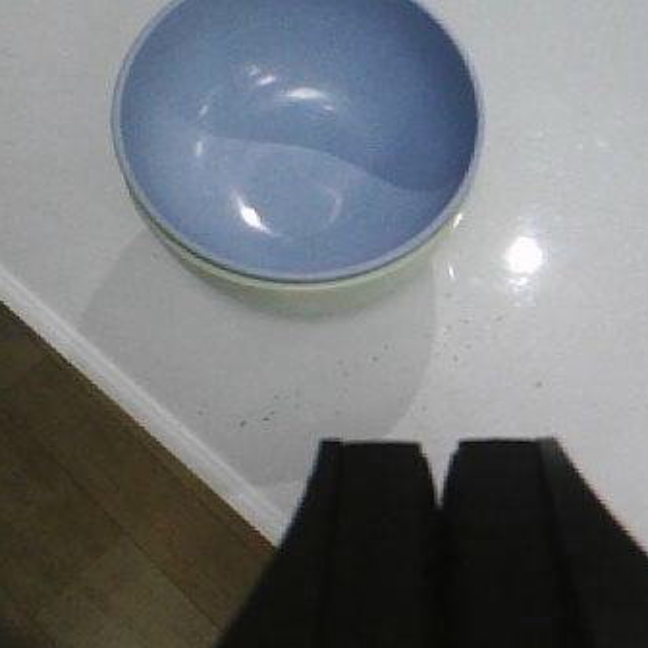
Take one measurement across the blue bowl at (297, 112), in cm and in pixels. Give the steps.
True size: about 13.3 cm
Edge pixels: (112, 122), (479, 122)
Size in pixels = 479 - 112 = 367 px
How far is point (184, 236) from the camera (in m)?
0.330
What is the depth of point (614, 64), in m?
0.474
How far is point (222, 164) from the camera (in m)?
0.395
